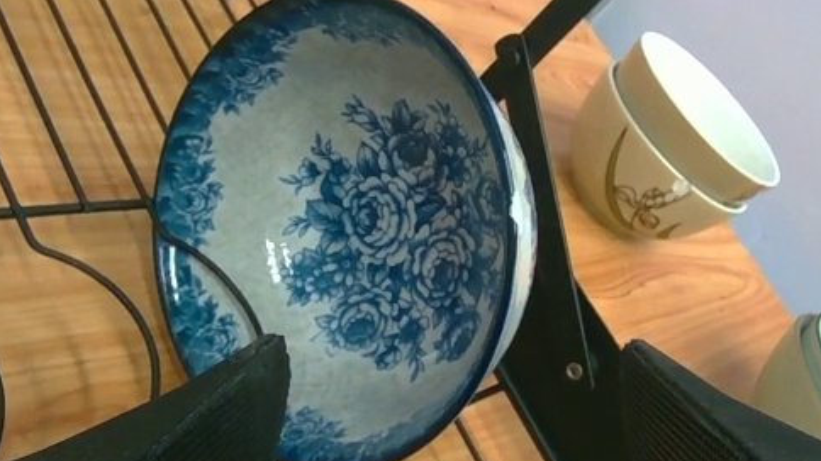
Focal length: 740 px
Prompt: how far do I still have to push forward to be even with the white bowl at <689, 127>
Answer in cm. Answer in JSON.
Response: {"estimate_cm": 21.5}

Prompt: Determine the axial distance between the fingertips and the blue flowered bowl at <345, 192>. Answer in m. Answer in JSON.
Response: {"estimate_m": 0.080}

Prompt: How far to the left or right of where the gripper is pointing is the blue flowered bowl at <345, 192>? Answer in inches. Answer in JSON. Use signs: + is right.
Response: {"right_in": -1.4}

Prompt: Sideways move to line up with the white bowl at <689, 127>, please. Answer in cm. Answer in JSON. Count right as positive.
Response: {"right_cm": 11.7}

